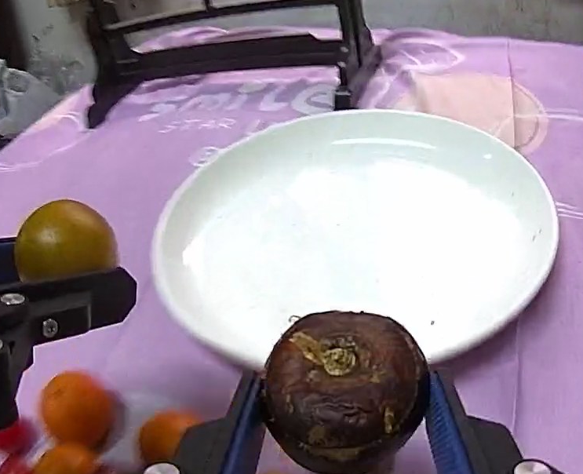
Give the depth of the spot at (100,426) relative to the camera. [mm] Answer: 232
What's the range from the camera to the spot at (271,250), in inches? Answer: 12.8
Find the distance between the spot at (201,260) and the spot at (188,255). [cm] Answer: 0.9
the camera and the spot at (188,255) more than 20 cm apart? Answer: Yes
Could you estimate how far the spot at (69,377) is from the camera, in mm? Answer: 239
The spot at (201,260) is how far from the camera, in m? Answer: 0.319
